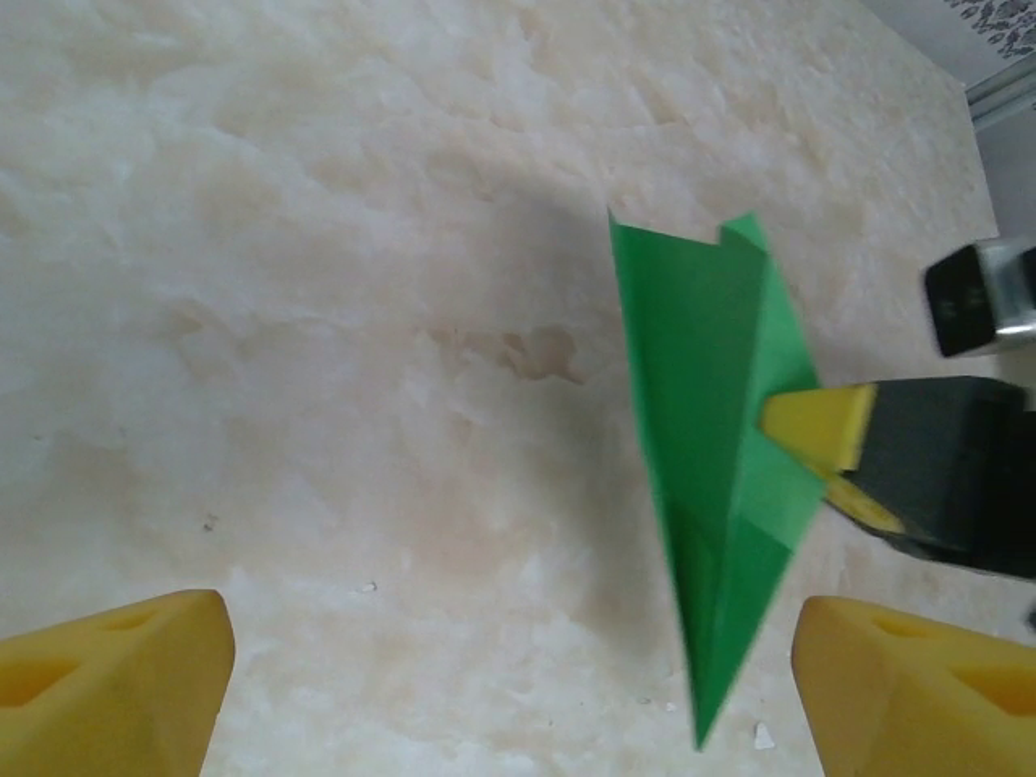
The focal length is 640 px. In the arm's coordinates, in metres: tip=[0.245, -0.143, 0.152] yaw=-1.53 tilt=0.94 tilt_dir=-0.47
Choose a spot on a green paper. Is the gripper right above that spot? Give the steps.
Green paper: at (714, 335)
Going straight down, the gripper lands at: (268, 613)
Error right in the picture ≈ 0.125 m
Error up in the picture ≈ 0.097 m
Picture right, in the arm's axes = (cos(yaw), sin(yaw)) = (cos(-1.53), sin(-1.53)) = (0.041, -0.999)
Picture up, in the arm's axes = (-sin(yaw), cos(yaw)) = (0.999, 0.041)
Move = error right × picture right + error up × picture up = 0.125 × (0.041, -0.999) + 0.097 × (0.999, 0.041) = (0.102, -0.121) m
New position = tip + move = (0.245, -0.143) + (0.102, -0.121) = (0.347, -0.264) m
Distance to move = √(0.102² + (-0.121)²) = 0.158 m
Lined up (within 0.02 m)? 0.158 ≥ 0.02, so no
